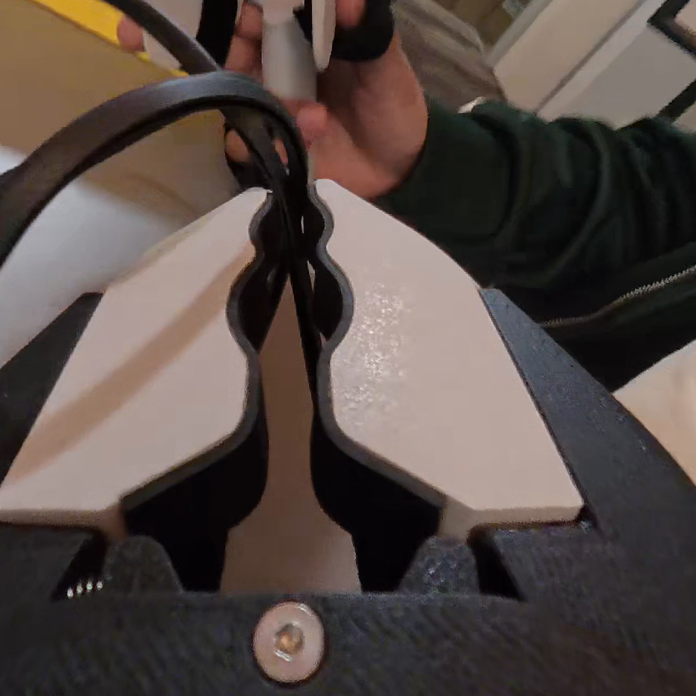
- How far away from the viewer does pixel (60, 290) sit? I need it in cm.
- 23.8 centimeters
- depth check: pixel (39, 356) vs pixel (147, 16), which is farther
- Pixel (147, 16)
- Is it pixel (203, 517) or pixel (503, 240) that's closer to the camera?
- Pixel (203, 517)
